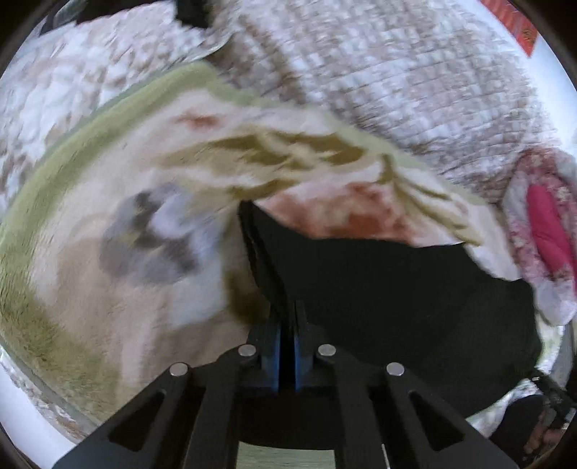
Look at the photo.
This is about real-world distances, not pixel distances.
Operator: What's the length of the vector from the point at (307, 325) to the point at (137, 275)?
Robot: approximately 105 mm
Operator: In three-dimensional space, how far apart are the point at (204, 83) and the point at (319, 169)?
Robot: approximately 221 mm
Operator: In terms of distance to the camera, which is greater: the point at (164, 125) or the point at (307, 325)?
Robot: the point at (164, 125)
